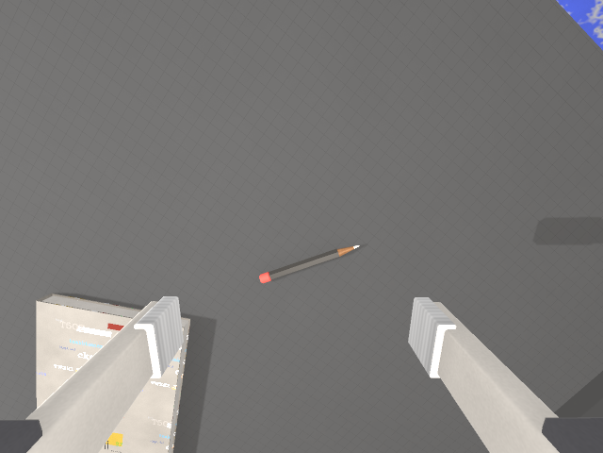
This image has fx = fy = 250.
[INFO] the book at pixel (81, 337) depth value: 24.3 cm
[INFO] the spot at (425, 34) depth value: 20.6 cm
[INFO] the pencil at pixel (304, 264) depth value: 23.7 cm
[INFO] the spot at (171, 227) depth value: 23.8 cm
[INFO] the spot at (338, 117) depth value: 21.9 cm
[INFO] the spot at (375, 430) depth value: 28.7 cm
